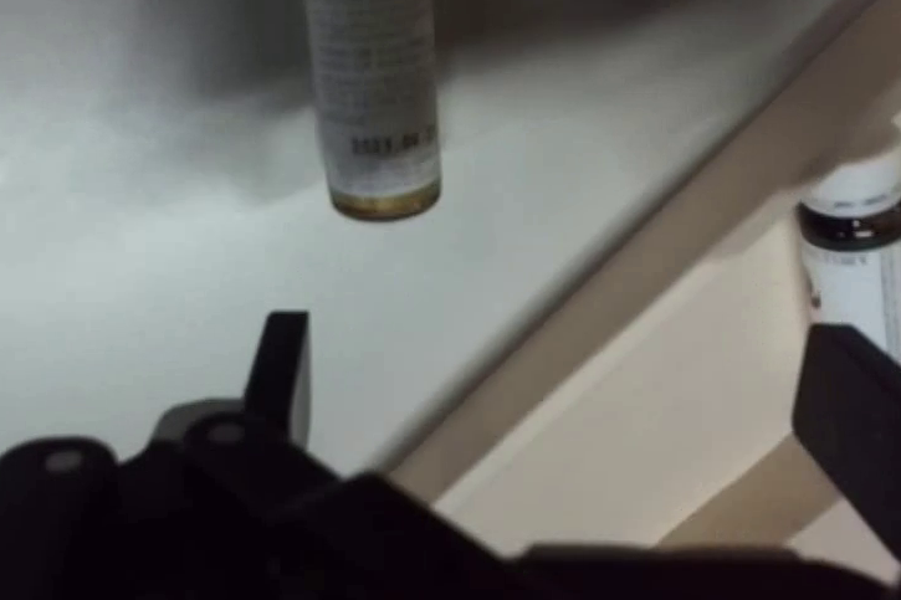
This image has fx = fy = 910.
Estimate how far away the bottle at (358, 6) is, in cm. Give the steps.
True size ≈ 2.3 cm
Endpoints: (306, 10), (432, 1)
Size in pixels = √((432 − 306)² + (10 − 1)²) = 126 px
Depth = focal length × true size ÷ size in pixels = 910 × 2.3 ÷ 126 = 16.6 cm
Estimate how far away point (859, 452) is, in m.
0.14
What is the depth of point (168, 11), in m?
0.18
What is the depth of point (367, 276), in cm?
21.6
